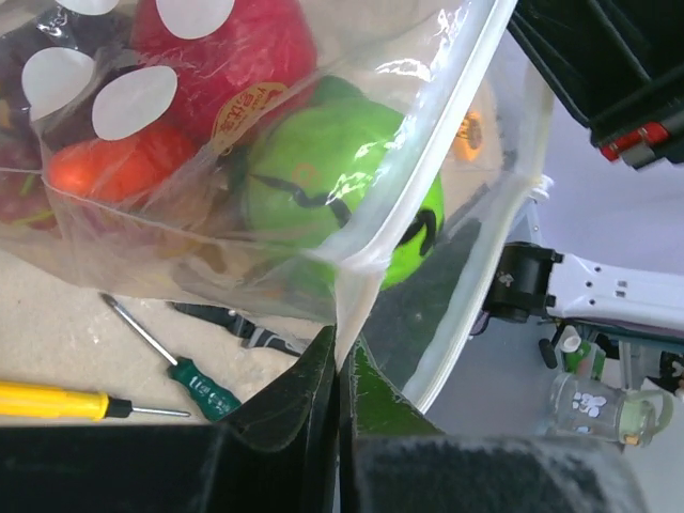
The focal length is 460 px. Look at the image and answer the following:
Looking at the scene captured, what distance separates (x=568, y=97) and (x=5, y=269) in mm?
309

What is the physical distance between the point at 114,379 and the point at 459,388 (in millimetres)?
473

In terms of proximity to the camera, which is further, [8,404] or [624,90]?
[8,404]

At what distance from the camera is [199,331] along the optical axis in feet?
1.210

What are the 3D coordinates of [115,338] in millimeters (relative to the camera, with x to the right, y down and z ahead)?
(-156, 56, 325)

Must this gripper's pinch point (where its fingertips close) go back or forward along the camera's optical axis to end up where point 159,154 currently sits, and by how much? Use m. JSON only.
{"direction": "forward", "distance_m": 0.025}

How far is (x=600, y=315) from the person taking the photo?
44.8 centimetres

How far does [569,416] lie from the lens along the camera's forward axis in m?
0.861

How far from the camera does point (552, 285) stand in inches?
18.72

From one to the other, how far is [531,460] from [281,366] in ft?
1.358

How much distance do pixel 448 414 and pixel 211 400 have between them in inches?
15.27

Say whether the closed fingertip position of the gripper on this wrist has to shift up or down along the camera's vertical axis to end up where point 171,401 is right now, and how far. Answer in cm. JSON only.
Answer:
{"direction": "down", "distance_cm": 8.5}

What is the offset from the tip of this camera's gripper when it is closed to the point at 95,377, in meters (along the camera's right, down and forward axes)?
(-0.167, 0.057, 0.169)

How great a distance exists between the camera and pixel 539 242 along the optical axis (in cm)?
82.0

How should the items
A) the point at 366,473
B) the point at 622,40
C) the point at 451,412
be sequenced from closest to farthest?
the point at 366,473 → the point at 622,40 → the point at 451,412

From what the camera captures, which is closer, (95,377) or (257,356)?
(95,377)

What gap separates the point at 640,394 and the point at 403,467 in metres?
0.989

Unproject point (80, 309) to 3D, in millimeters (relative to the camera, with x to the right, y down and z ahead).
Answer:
(-170, 34, 308)

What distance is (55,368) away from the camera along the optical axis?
300mm

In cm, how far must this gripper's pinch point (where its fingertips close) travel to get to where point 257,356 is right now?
27.9

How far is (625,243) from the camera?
0.733 meters

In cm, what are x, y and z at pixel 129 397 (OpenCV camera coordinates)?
(-15.1, 10.0, 33.4)

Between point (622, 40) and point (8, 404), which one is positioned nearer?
point (622, 40)

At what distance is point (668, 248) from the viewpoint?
0.691 meters

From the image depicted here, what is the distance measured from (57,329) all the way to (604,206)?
2.460ft

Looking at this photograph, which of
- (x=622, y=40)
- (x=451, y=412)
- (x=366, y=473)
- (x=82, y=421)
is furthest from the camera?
(x=451, y=412)

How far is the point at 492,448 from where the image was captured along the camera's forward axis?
0.032 metres
